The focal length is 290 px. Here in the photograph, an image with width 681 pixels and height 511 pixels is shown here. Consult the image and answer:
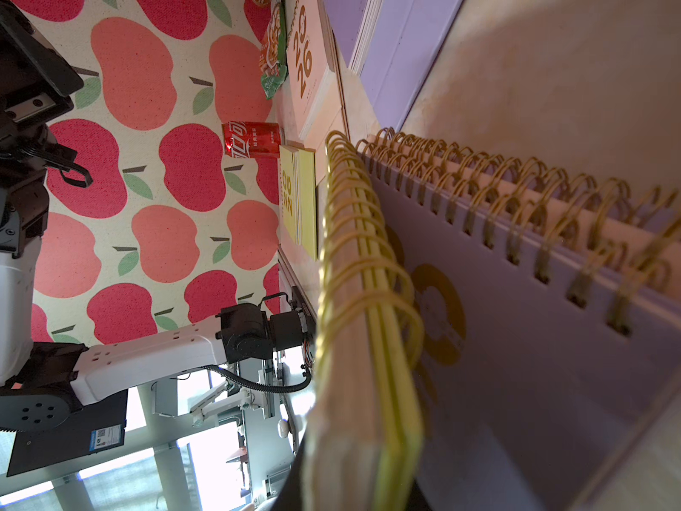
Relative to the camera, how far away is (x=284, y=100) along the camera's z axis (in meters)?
0.551

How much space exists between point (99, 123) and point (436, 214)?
29.72 inches

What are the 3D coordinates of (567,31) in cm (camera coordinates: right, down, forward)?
(8.5, -7.7, 10.2)

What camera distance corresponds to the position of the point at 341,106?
0.968ft

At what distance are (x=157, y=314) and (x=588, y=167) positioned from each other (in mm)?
903

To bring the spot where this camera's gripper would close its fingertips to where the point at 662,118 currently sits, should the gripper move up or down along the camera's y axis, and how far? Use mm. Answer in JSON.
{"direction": "up", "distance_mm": 86}

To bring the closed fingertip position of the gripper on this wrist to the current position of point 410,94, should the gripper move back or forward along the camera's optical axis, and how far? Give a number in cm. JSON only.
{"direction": "forward", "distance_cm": 9.0}

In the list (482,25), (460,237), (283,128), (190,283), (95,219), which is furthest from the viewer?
(190,283)

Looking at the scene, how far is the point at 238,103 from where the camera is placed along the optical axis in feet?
2.181

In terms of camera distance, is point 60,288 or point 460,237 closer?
point 460,237

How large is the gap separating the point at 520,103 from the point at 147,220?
77.5 cm

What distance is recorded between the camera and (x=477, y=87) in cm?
14.0

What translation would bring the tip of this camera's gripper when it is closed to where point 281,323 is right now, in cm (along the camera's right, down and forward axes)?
(-10.8, 6.7, 43.0)

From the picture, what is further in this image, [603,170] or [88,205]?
[88,205]

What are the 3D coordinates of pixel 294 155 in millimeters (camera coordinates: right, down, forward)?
(-75, -153, 464)

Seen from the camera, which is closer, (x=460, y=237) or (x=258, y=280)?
(x=460, y=237)

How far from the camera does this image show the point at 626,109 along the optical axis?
9.0 cm

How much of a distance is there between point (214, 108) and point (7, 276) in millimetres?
474

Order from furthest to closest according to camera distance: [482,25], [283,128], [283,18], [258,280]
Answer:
[258,280]
[283,128]
[283,18]
[482,25]

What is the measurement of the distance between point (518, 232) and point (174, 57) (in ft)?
2.487

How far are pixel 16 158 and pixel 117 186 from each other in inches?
15.81

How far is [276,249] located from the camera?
839 millimetres

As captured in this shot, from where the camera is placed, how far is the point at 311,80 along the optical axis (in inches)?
13.77

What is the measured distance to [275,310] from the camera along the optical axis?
0.907 m

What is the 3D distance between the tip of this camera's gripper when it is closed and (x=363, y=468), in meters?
0.048

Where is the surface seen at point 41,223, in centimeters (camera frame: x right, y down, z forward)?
(-37.3, -3.8, 36.3)

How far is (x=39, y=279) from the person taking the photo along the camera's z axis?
644 millimetres
